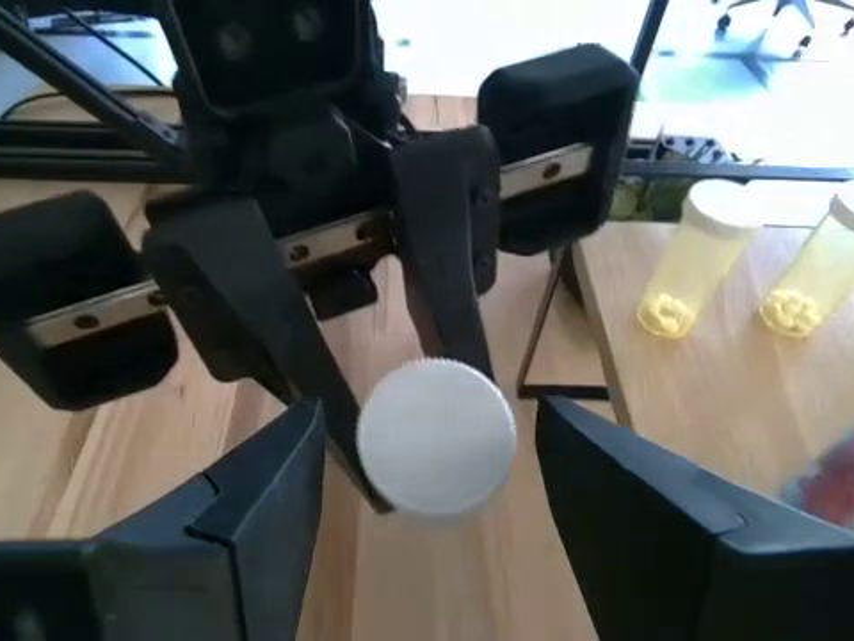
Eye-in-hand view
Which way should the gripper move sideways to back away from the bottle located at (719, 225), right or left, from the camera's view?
Left.

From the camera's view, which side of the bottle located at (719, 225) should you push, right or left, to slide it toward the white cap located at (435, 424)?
Right.

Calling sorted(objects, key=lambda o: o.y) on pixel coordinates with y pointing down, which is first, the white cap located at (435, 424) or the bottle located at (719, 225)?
The bottle.

